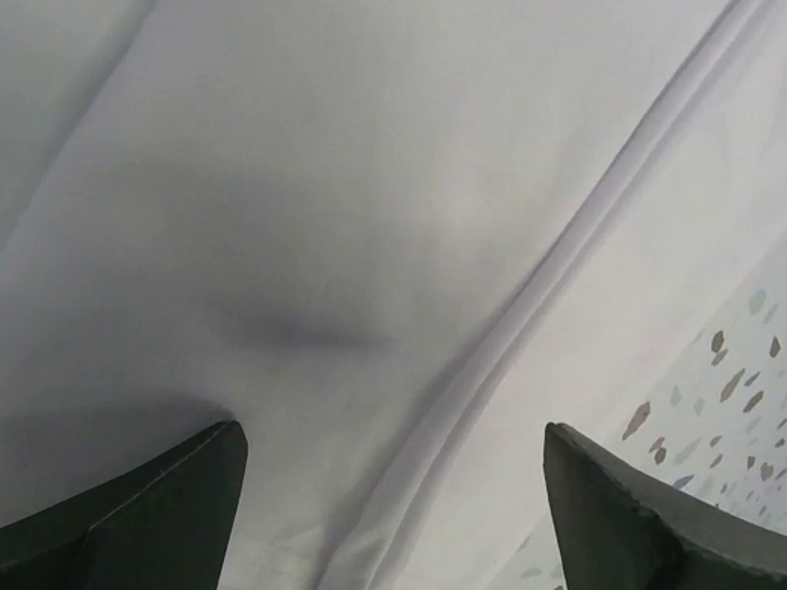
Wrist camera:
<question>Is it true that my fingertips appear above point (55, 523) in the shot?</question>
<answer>Yep.</answer>
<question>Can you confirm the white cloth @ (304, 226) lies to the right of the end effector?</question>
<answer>Nope.</answer>
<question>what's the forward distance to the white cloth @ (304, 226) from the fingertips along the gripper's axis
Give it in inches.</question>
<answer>1.1</answer>
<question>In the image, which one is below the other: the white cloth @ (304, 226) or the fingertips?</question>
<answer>The fingertips.</answer>
